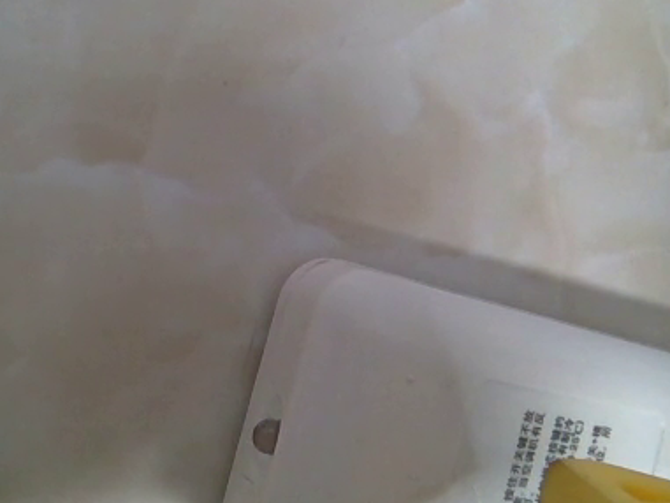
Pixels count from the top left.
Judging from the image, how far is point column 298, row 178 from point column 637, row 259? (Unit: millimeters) 74 millimetres
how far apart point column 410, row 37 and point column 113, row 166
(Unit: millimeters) 53 millimetres
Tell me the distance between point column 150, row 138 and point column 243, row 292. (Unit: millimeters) 27 millimetres
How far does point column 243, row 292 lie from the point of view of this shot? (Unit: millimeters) 105 millimetres
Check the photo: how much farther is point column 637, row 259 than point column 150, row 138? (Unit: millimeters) 46 millimetres
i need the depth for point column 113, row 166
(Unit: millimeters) 95 millimetres
